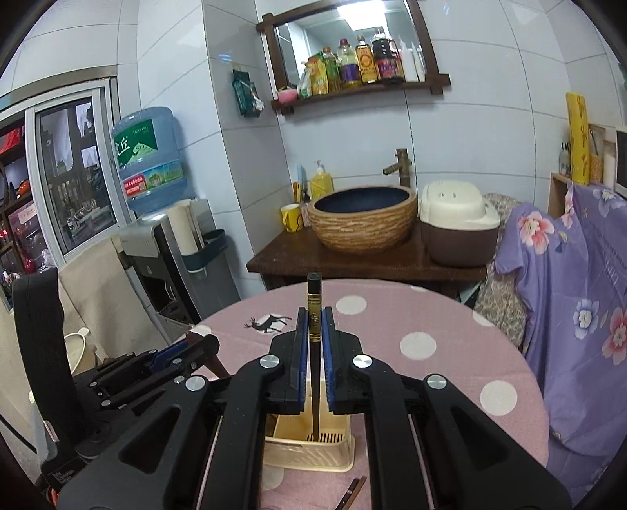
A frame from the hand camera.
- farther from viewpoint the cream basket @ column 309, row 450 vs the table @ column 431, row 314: The table.
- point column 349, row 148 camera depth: 0.98 meters.
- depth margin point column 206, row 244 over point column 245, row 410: 0.71 meters.
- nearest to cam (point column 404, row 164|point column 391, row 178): Point column 404, row 164.
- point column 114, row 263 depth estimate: 0.76 meters.
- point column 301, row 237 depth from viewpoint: 0.97 meters.
